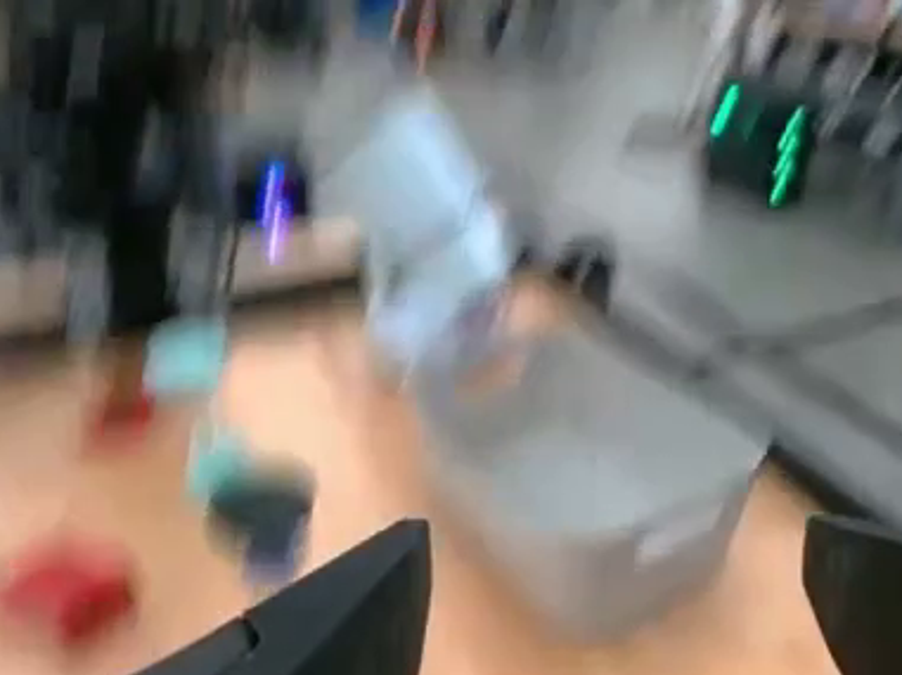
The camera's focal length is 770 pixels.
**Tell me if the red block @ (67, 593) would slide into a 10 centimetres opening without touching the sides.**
yep

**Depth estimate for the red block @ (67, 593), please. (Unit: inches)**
15.2

